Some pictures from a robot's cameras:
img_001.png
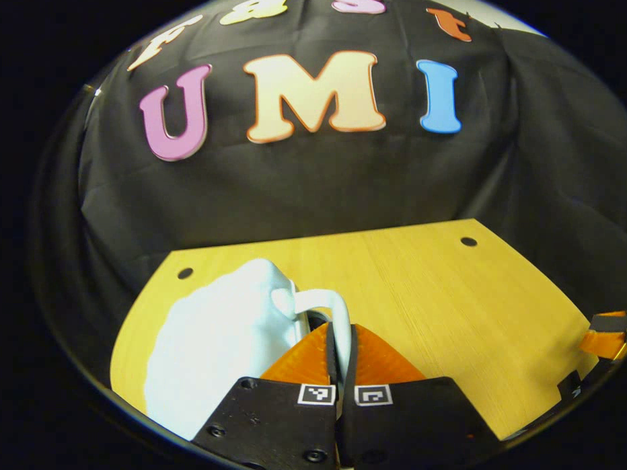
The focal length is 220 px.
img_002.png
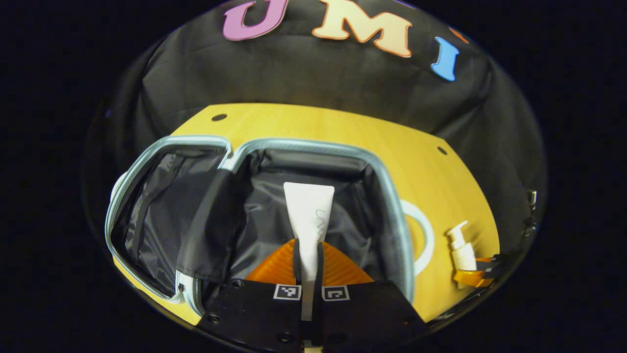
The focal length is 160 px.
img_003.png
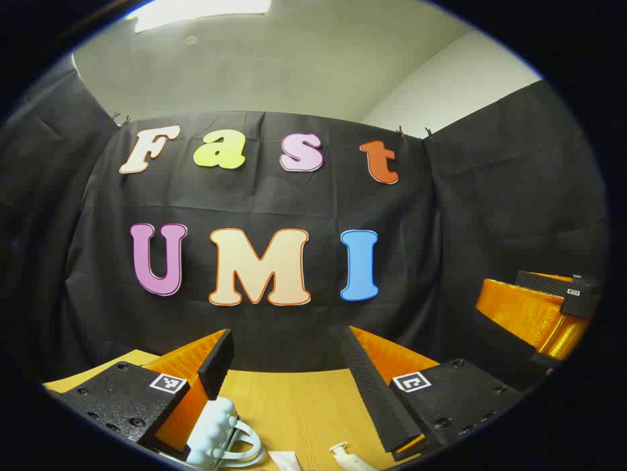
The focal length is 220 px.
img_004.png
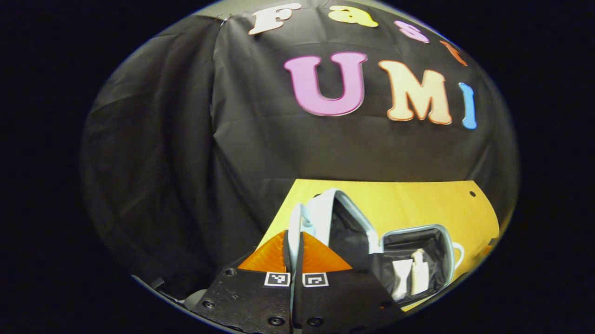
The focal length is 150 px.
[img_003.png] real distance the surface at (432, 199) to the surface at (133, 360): 60.6 inches
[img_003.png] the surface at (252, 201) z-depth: 30.3 inches
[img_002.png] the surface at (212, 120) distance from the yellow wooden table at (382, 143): 21.9 inches
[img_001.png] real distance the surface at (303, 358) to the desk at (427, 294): 14.3 inches
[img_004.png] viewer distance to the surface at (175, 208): 19.1 inches
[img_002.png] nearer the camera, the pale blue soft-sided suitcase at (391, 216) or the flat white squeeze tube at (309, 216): The flat white squeeze tube
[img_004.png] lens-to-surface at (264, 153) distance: 28.5 inches
